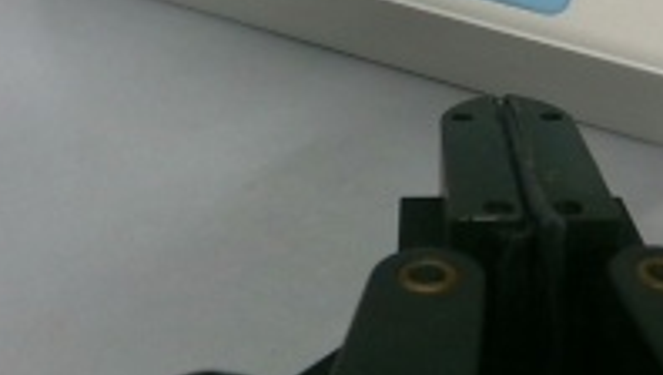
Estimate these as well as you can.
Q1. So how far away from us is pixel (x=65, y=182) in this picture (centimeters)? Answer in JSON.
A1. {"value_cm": 16.0}

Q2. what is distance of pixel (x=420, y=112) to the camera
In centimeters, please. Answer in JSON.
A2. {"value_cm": 15.0}

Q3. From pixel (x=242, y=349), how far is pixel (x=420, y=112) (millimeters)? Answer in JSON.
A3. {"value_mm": 57}

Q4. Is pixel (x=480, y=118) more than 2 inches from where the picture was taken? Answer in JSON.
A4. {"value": true}

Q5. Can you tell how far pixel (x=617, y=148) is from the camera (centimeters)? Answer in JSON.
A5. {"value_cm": 13.9}

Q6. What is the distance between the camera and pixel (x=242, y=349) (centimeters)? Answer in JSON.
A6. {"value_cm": 14.2}

